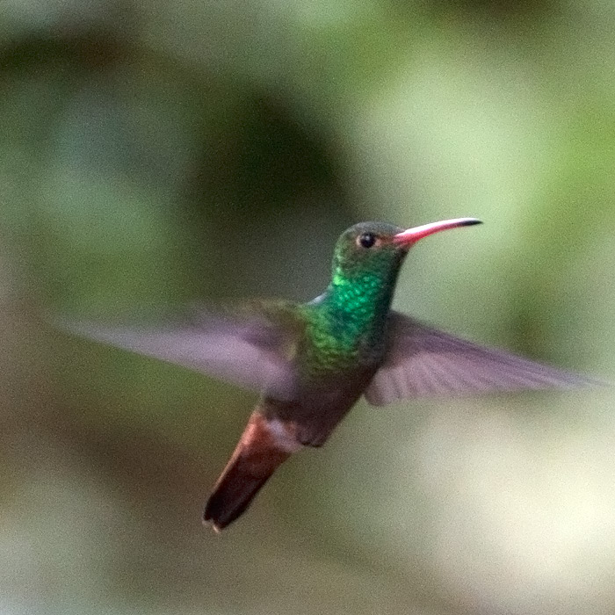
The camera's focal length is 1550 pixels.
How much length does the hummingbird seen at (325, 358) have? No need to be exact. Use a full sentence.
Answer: The longest side of the hummingbird seen at (325, 358) is approximately 0.10 metres.
